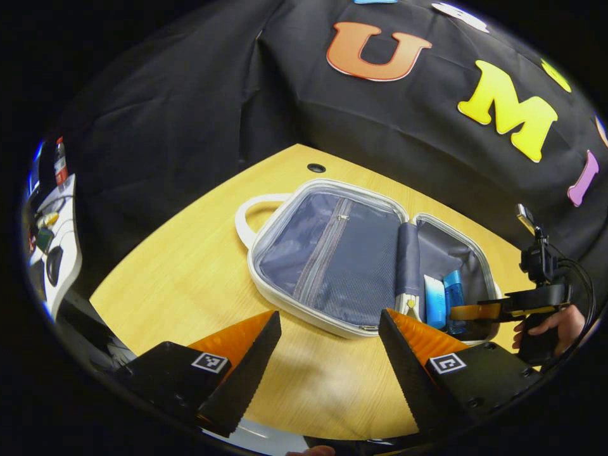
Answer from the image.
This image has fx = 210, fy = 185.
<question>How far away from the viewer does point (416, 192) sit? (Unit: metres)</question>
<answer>0.597 metres.</answer>
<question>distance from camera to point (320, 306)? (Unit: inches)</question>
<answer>Roughly 8.2 inches from the viewpoint.</answer>
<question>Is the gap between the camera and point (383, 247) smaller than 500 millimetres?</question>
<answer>yes</answer>
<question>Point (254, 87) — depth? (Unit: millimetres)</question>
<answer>Around 545 millimetres.</answer>
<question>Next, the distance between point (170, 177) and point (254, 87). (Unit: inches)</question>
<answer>Best guess: 18.7 inches.</answer>
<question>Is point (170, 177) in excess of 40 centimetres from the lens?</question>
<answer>yes</answer>
